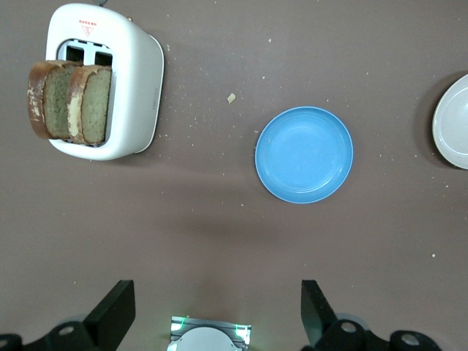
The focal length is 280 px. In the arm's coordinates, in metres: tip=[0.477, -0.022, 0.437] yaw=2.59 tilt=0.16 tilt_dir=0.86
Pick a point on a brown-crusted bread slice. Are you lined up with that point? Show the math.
Brown-crusted bread slice: at (49, 76)
Going straight down, the gripper lands at: (236, 155)
Gap right in the picture ≈ -0.225 m
Gap up in the picture ≈ 0.144 m
Picture right, in the arm's axes = (cos(yaw), sin(yaw)) = (cos(2.59), sin(2.59)) = (-0.852, 0.524)
Picture up, in the arm's axes = (-sin(yaw), cos(yaw)) = (-0.524, -0.852)
Move = gap right · picture right + gap up · picture up = -0.225 · (-0.852, 0.524) + 0.144 · (-0.524, -0.852) = (0.116, -0.241) m
New position = tip + move = (0.477, -0.022) + (0.116, -0.241) = (0.593, -0.263) m
Distance to move = √(0.116² + (-0.241)²) = 0.267 m
Lined up (within 0.02 m)? 0.267 ≥ 0.02, so no
